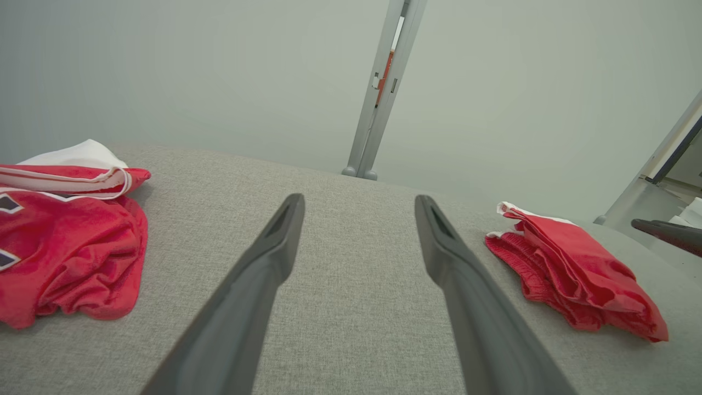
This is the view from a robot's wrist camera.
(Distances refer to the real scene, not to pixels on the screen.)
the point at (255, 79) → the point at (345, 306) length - 58.2 cm
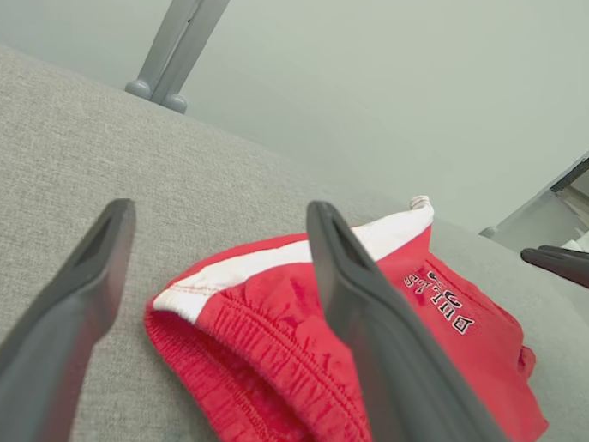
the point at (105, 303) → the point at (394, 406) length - 5.3 cm
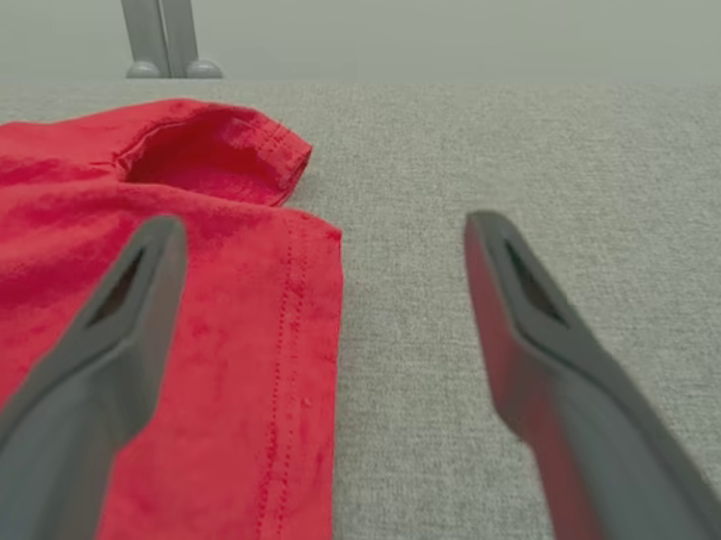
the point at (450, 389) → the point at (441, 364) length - 1.0 cm
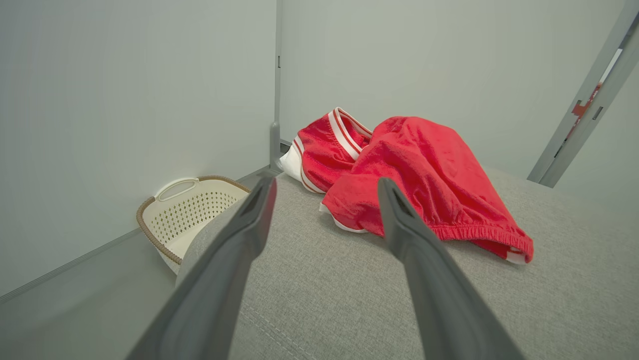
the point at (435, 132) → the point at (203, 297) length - 35.4 cm
